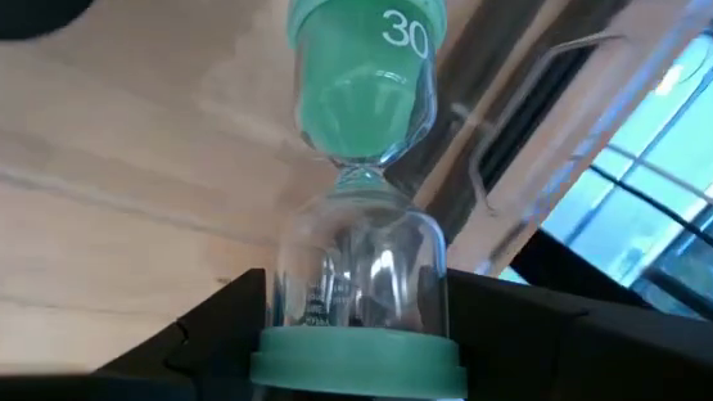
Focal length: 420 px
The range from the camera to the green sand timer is 9.4cm.
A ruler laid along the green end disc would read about 4.0cm.
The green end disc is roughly 1.1cm across.
